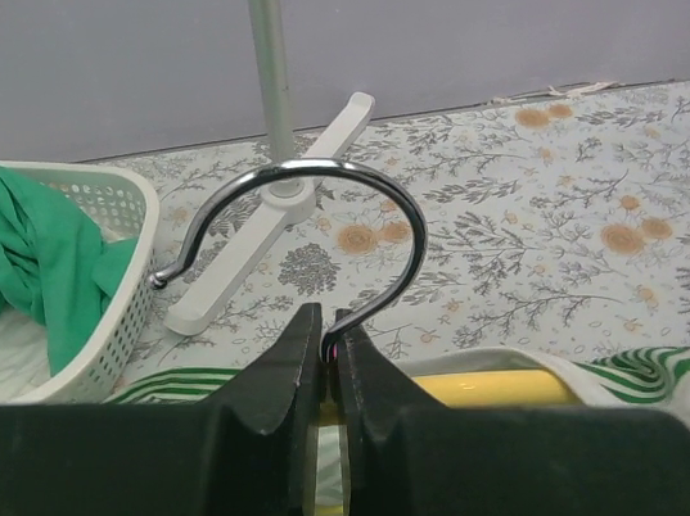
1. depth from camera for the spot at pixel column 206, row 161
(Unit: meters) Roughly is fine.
About 0.59 meters.
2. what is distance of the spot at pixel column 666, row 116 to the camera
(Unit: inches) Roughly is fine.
About 24 inches.
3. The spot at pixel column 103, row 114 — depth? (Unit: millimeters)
About 587 millimeters.
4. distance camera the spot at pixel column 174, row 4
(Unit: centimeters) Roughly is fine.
About 51 centimeters.
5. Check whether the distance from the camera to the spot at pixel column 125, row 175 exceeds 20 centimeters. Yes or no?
Yes.
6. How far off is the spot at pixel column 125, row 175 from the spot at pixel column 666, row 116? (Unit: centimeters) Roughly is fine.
About 62 centimeters.
